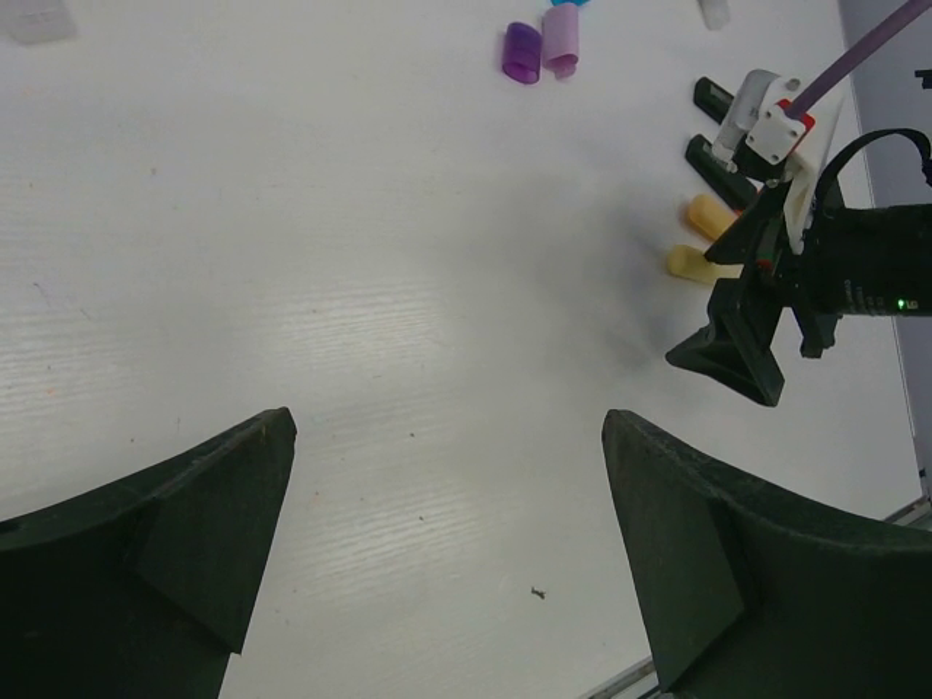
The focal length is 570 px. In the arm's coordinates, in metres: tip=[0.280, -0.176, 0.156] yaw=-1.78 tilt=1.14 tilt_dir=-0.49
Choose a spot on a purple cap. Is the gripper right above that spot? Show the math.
Purple cap: pixel (522, 40)
Going straight down, the gripper lands at: (300, 436)
Gap right in the image: about 0.120 m
Gap up in the image: about 0.249 m
Image right, in the arm's axes = (cos(yaw), sin(yaw)) = (cos(-1.78), sin(-1.78)) = (-0.208, -0.978)
Image up, in the arm's axes = (-sin(yaw), cos(yaw)) = (0.978, -0.208)
Move = gap right * image right + gap up * image up = 0.120 * (-0.208, -0.978) + 0.249 * (0.978, -0.208) = (0.219, -0.169) m
Target = tip + move = (0.280, -0.176) + (0.219, -0.169) = (0.499, -0.345) m
Length of the move = sqrt(0.219^2 + (-0.169)^2) = 0.277 m
Lined up (within 0.02 m)? 0.277 >= 0.02, so no
